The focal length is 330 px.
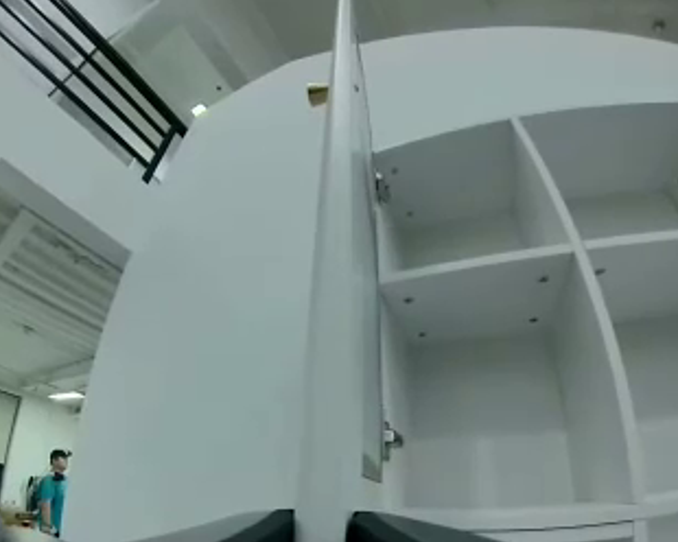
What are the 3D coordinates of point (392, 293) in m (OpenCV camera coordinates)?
(0.079, 0.032, 0.486)

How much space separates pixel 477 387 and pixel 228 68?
3.768 metres

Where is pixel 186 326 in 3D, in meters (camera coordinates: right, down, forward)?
(-0.493, 0.165, 1.002)

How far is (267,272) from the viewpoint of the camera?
96.2 cm

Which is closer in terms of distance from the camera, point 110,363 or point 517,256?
point 517,256

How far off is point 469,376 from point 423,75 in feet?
3.889

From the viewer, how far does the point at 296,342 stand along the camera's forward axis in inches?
30.29

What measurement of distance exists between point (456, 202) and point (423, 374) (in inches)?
15.18

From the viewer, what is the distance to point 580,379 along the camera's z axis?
0.381m

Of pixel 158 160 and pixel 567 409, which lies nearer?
pixel 567 409

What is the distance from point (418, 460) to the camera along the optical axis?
0.499 m

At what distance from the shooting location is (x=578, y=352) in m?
0.392

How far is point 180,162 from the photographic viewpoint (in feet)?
6.373

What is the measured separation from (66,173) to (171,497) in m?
1.501

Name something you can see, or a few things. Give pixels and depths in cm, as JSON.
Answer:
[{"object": "cabinet door", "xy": [342, 289], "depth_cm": 12.8}]

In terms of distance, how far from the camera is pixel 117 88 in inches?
75.06

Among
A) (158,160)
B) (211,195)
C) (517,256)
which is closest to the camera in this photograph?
(517,256)

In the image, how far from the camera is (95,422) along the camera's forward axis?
97.6 cm
